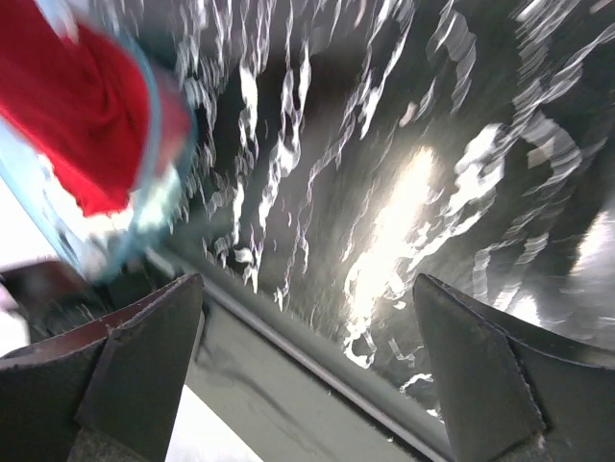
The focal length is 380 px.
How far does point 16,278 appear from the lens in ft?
1.176

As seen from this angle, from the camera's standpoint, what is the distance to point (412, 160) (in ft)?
0.903

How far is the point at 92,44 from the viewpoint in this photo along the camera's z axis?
1.151ft

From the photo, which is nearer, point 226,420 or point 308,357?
point 308,357

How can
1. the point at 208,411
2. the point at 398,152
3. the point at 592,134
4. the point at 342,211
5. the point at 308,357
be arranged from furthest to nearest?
the point at 208,411 → the point at 308,357 → the point at 342,211 → the point at 398,152 → the point at 592,134

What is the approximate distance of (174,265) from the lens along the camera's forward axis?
0.443 meters

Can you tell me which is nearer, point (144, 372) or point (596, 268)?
point (144, 372)

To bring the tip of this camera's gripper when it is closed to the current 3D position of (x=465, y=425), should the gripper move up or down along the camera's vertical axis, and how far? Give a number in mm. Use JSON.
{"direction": "down", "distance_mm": 33}

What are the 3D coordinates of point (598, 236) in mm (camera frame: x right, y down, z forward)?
(169, 1, 219)

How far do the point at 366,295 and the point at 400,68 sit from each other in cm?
17.4

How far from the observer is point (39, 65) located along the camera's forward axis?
322 mm

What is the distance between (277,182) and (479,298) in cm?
19.4

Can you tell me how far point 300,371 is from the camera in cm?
35.1

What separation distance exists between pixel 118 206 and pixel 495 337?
1.200ft

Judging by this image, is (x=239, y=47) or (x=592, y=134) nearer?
(x=592, y=134)

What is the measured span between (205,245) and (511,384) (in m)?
0.364

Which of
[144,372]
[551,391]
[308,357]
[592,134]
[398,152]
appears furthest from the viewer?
[308,357]

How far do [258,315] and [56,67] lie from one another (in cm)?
29.3

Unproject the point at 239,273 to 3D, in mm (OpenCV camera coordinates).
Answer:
(-73, 39, 382)

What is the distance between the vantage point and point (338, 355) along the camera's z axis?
1.084 ft

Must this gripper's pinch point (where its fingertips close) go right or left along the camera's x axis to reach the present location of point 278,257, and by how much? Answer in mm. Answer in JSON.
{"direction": "left", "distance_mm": 29}

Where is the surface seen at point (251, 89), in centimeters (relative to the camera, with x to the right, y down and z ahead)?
(-5.6, -13.6, 35.1)

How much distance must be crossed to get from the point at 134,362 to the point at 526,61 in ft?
0.868

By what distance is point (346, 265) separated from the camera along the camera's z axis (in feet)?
1.029

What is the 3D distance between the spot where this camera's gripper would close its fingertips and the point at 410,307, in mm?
162

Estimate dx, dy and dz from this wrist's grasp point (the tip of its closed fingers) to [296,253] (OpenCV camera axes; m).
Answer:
(-0.012, -0.003, 0.192)

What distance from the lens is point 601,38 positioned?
21.1cm
